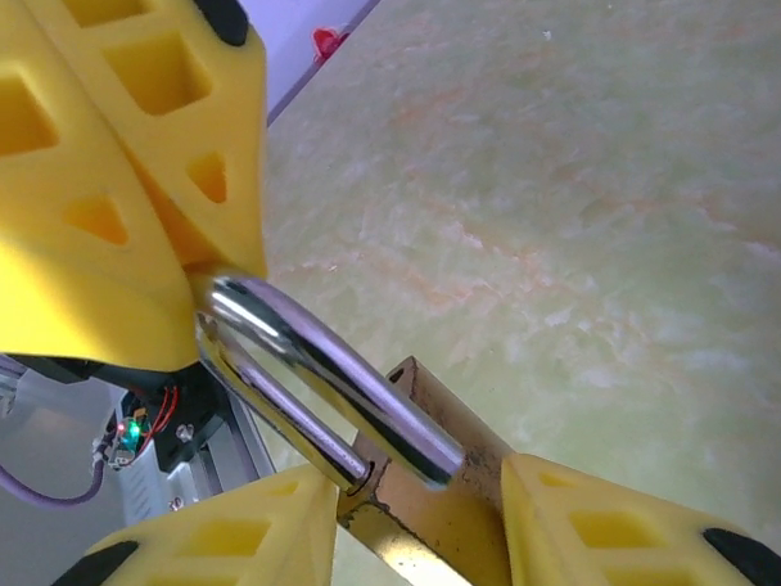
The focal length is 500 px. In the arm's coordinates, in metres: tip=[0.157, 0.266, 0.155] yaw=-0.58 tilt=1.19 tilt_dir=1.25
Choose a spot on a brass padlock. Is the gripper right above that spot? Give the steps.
Brass padlock: at (446, 523)
Spot straight below the gripper: (418, 482)
Offset right in the image ≈ 0.006 m
Offset up in the image ≈ -0.008 m
Image right, in the arm's axes = (cos(yaw), sin(yaw)) = (cos(-0.58), sin(-0.58)) = (0.836, -0.548)
Image up, in the arm's axes = (-sin(yaw), cos(yaw)) = (0.548, 0.836)
Move = offset right * image right + offset up * image up = 0.006 * (0.836, -0.548) + (-0.008) * (0.548, 0.836) = (0.001, -0.010) m
New position = tip + move = (0.157, 0.266) + (0.001, -0.010) = (0.158, 0.256) m
Distance to move = sqrt(0.001^2 + (-0.010)^2) = 0.010 m
Lined up (within 0.02 m)? 0.010 < 0.02, so yes
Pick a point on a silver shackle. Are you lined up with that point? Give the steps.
Silver shackle: at (332, 363)
Spot straight below the gripper: (418, 482)
Offset right in the image ≈ 0.018 m (as if seen from straight overhead; perspective puts the point's pixel left of the landing spot)
Offset up in the image ≈ -0.002 m
Image right, in the arm's axes = (cos(yaw), sin(yaw)) = (cos(-0.58), sin(-0.58)) = (0.836, -0.548)
Image up, in the arm's axes = (-sin(yaw), cos(yaw)) = (0.548, 0.836)
Move = offset right * image right + offset up * image up = 0.018 * (0.836, -0.548) + (-0.002) * (0.548, 0.836) = (0.014, -0.012) m
New position = tip + move = (0.157, 0.266) + (0.014, -0.012) = (0.171, 0.254) m
Distance to move = sqrt(0.014^2 + (-0.012)^2) = 0.018 m
Lined up (within 0.02 m)? 0.018 < 0.02, so yes
